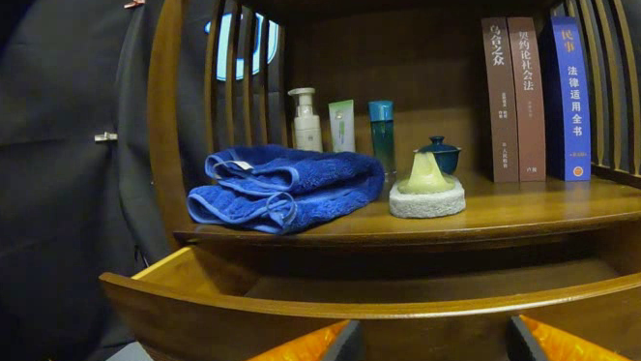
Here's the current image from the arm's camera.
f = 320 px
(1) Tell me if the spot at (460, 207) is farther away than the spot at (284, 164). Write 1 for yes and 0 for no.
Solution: 0
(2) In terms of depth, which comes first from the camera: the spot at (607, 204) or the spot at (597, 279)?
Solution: the spot at (607, 204)
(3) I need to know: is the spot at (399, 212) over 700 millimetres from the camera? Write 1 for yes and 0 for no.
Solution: 0
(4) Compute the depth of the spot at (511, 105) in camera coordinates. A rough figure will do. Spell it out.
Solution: three hundred forty millimetres
